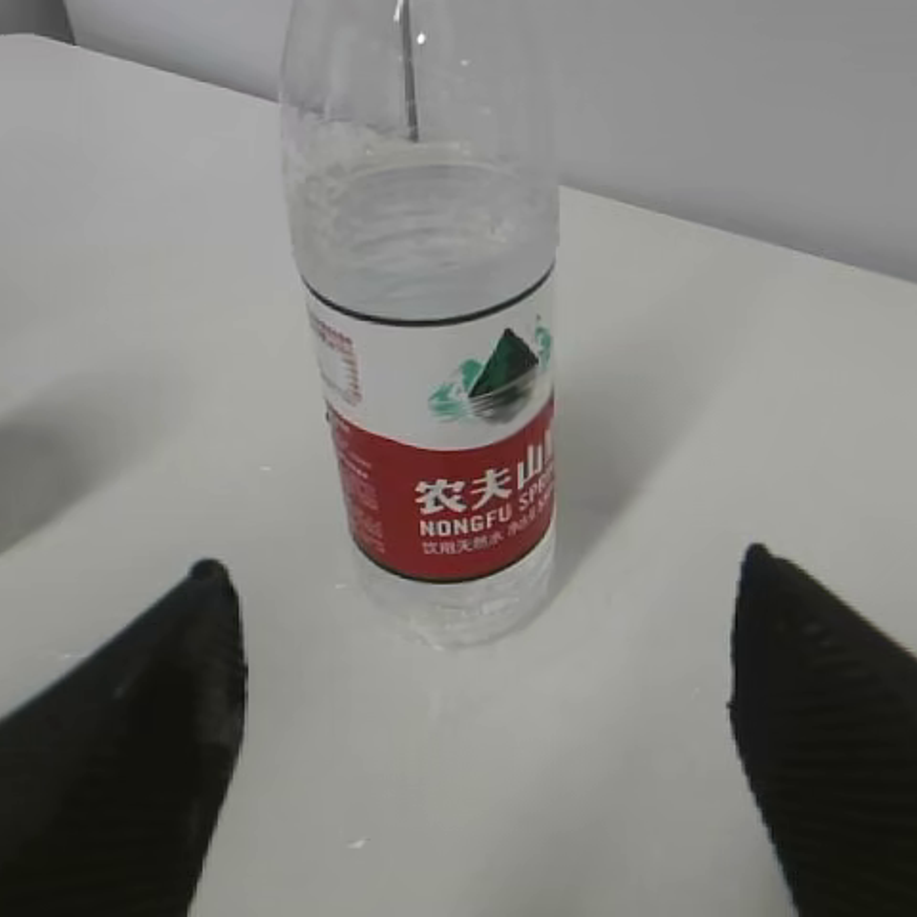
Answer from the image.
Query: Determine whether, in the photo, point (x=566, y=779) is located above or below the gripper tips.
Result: Below
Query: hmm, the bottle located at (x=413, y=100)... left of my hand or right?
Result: Left
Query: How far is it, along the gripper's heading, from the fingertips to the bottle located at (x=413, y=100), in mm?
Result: 101 mm
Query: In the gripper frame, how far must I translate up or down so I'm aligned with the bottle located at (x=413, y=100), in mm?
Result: Up by 54 mm
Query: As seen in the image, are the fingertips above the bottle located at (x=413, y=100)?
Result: No
